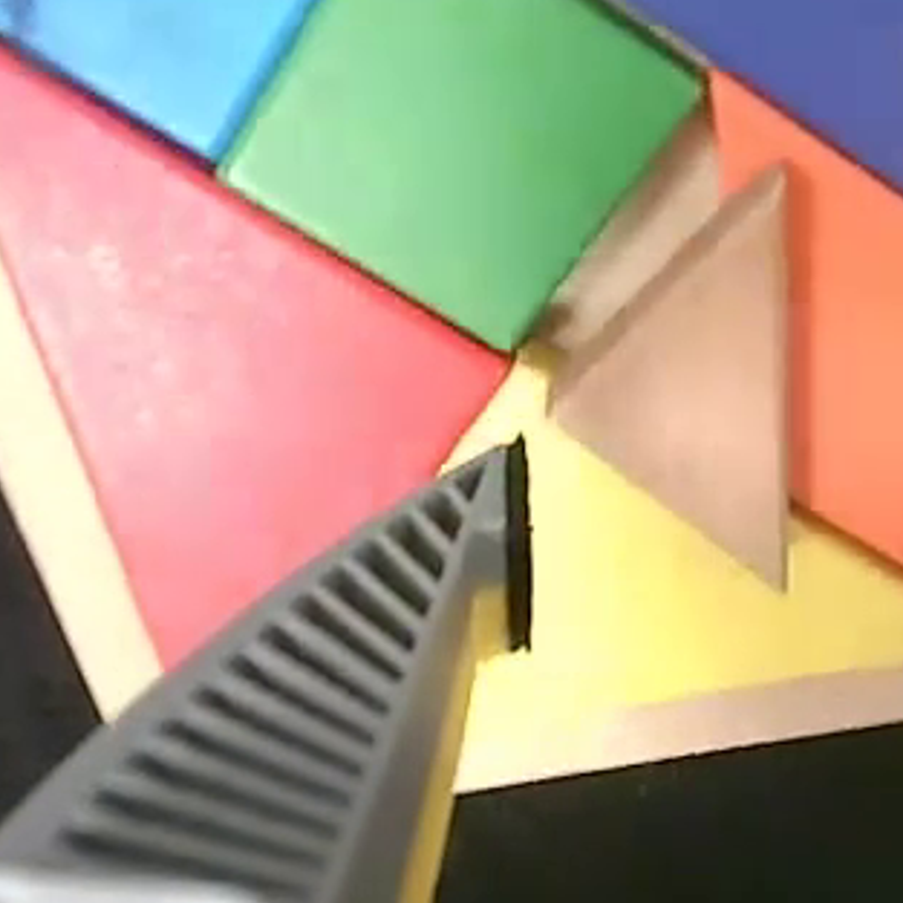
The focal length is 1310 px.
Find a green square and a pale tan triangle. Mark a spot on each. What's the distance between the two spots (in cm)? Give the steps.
Green square: pixel (463, 113), depth ≈ 13.3 cm
Pale tan triangle: pixel (673, 396), depth ≈ 13.9 cm
Offset in the image plane ≈ 3.6 cm
Depth offset = 13.9 - 13.3 = 0.6 cm
Straight-line distance = sqrt(offset in the image plane^2 + depth offset^2) = sqrt(3.6^2 + 0.6^2) = 3.6 cm
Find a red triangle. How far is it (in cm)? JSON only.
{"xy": [258, 396], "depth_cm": 14.9}
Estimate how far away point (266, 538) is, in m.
0.157
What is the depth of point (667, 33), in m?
0.131
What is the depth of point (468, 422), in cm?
15.0
